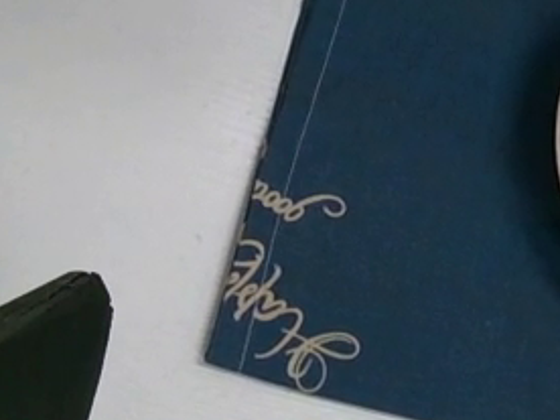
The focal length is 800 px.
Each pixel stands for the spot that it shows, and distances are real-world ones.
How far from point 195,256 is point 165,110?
73 millimetres

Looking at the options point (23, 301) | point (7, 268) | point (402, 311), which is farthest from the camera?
point (402, 311)

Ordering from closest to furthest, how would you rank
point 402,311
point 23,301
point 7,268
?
point 23,301 → point 7,268 → point 402,311

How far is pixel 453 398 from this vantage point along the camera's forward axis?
16.11 inches

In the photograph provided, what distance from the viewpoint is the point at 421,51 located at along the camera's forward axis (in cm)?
42.5

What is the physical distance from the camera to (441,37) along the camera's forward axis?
428 mm

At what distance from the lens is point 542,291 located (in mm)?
423

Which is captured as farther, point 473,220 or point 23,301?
point 473,220

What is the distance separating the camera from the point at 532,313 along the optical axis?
42.0 cm

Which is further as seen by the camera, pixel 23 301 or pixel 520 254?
pixel 520 254

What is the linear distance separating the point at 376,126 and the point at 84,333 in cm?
29.4

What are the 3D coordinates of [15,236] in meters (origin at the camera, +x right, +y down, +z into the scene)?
(-0.121, 0.012, 0.383)

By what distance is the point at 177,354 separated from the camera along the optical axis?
0.39m

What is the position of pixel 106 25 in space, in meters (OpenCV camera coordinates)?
(-0.084, -0.090, 0.399)

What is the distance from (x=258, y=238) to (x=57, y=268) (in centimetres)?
9.5

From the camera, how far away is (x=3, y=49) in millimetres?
390

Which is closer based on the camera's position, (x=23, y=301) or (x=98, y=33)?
(x=23, y=301)

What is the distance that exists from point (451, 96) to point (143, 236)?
0.18 m

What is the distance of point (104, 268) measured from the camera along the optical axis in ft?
1.27

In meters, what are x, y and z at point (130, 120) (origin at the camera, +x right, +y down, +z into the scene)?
(-0.071, -0.043, 0.397)

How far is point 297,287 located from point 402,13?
0.519 ft

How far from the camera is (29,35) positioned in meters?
0.39

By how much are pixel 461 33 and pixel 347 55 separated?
0.07m
